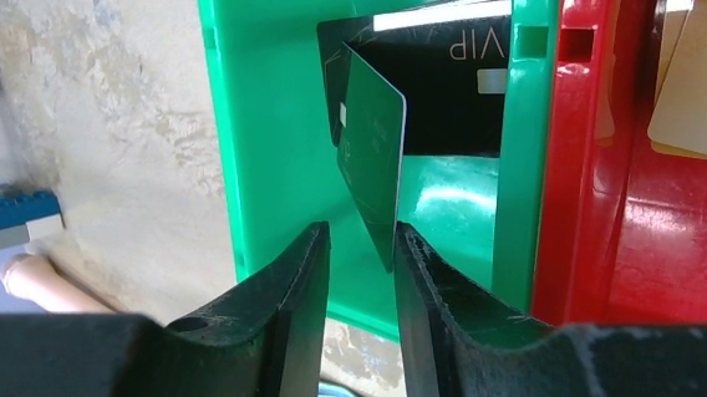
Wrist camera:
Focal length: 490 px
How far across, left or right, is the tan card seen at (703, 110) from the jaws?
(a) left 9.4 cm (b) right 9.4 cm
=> b
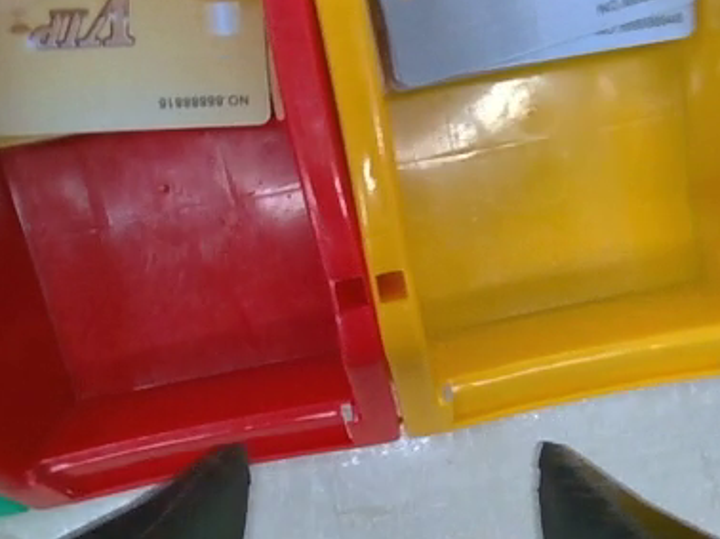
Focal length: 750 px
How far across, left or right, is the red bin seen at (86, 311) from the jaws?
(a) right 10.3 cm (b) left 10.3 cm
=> b
